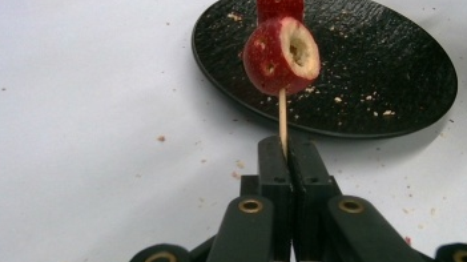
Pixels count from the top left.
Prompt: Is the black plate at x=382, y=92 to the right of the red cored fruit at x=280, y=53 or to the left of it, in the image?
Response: right

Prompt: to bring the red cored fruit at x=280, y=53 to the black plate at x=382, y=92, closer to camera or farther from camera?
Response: farther

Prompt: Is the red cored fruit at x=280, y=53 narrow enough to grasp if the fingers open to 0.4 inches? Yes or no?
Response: no

